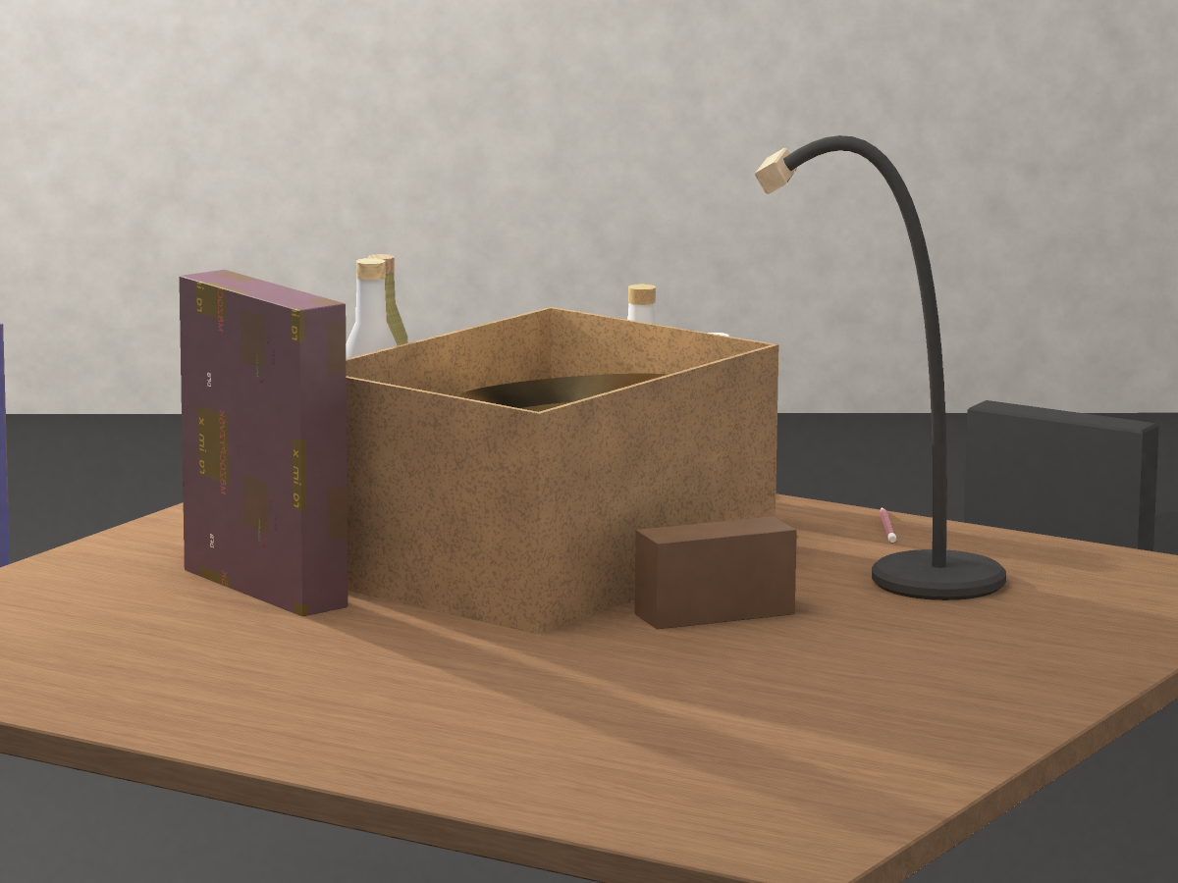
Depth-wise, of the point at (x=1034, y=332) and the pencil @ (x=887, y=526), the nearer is the pencil @ (x=887, y=526).
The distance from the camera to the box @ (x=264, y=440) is 3.8 meters.
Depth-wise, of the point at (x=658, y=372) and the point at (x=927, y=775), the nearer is the point at (x=927, y=775).
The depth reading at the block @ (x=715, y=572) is 3.8 meters.
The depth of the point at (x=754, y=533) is 3.8 meters.
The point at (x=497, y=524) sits 3.7 meters from the camera.
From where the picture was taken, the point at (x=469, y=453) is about 3.7 meters away.
